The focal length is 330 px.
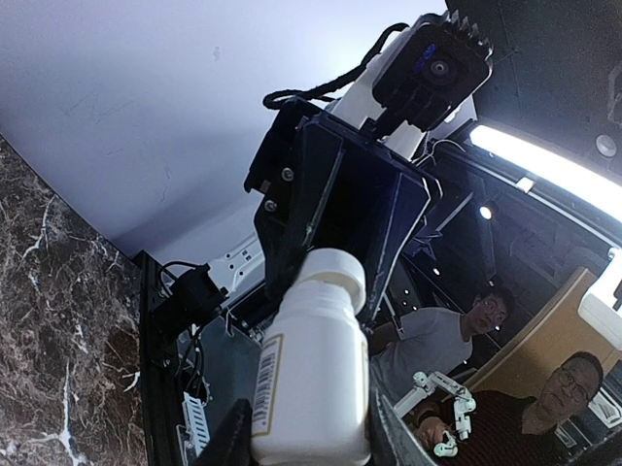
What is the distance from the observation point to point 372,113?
0.166m

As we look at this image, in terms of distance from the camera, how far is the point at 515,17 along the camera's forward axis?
80.29 inches

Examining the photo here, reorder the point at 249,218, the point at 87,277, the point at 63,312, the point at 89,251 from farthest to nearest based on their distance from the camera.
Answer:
the point at 249,218
the point at 89,251
the point at 87,277
the point at 63,312

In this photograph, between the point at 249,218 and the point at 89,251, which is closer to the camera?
the point at 89,251

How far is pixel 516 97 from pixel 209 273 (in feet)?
11.450

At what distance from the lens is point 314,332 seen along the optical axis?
0.091m

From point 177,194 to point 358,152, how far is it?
588mm

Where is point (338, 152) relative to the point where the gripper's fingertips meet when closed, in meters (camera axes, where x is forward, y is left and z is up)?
(0.054, -0.014, 0.091)

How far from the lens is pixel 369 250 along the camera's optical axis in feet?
0.444

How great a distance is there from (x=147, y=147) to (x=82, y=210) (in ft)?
0.647

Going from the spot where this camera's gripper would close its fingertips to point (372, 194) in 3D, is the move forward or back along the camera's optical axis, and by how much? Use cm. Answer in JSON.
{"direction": "forward", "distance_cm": 7.5}

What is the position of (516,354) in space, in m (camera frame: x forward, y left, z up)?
(1.945, -1.530, -0.865)

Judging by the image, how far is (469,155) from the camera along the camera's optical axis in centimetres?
71.7

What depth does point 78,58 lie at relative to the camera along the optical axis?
0.449 metres

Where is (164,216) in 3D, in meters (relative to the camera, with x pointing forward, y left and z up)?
(0.678, 0.298, 0.039)

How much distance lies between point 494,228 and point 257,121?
13.311 ft

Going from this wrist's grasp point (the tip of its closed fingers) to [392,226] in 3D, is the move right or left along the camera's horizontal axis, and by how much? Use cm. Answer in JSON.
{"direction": "right", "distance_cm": 3.6}

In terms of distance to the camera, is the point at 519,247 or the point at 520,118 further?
the point at 519,247

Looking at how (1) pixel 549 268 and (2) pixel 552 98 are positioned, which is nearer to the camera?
(2) pixel 552 98

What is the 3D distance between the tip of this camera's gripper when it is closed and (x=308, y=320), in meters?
0.029

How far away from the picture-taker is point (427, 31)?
106mm

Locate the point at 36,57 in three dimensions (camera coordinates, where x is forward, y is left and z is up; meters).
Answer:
(0.409, 0.483, 0.320)

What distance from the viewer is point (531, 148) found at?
558 millimetres

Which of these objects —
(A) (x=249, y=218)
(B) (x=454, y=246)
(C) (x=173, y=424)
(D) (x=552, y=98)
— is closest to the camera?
(C) (x=173, y=424)

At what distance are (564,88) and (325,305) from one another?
315.0 centimetres

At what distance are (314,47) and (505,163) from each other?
47.6 centimetres

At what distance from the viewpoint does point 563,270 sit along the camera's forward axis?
278.0cm
